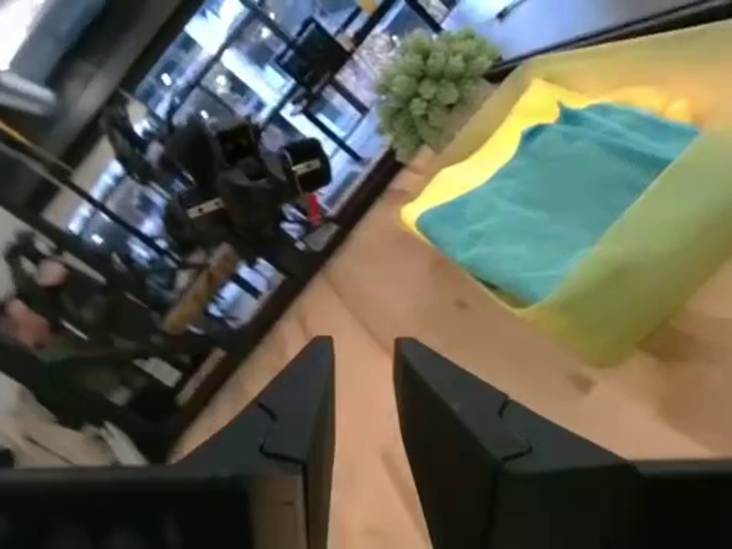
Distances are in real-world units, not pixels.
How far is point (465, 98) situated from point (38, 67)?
4.326 metres

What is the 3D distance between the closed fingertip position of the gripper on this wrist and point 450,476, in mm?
36

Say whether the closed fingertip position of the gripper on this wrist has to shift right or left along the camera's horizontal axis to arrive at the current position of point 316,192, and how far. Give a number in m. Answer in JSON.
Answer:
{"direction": "left", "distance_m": 0.064}

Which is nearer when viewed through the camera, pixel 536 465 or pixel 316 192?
pixel 536 465

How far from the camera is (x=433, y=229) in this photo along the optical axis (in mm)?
355

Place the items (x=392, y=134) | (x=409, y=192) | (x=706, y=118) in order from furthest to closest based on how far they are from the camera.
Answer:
1. (x=409, y=192)
2. (x=392, y=134)
3. (x=706, y=118)

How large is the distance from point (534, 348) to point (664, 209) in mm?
116

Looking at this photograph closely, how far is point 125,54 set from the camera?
399.1 cm

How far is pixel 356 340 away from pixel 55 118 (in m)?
4.505

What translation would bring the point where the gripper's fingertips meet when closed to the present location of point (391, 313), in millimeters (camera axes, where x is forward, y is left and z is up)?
(388, -22, -20)

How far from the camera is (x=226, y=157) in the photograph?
56.6 cm

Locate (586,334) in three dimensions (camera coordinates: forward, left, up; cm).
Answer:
(26.1, -11.2, -3.1)

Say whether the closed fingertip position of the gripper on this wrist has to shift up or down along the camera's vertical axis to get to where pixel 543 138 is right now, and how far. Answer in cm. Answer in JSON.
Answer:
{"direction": "up", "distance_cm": 11.4}

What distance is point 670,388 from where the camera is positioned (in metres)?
0.242

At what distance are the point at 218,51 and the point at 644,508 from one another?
4.596 meters

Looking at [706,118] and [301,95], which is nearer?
[706,118]

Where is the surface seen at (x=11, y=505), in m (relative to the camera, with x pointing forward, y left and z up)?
(0.033, 0.025, -0.016)

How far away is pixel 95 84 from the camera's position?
3.980 meters

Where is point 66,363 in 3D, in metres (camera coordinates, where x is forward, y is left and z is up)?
(0.691, 0.438, -0.131)

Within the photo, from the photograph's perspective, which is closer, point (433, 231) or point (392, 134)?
point (433, 231)

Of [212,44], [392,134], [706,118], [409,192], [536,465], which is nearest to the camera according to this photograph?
[536,465]

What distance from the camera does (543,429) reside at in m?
0.070

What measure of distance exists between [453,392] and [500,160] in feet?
1.269

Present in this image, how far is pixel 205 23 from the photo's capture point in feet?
13.061

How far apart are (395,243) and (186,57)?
4.148m

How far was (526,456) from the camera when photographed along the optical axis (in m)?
0.062

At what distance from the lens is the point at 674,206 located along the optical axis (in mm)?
245
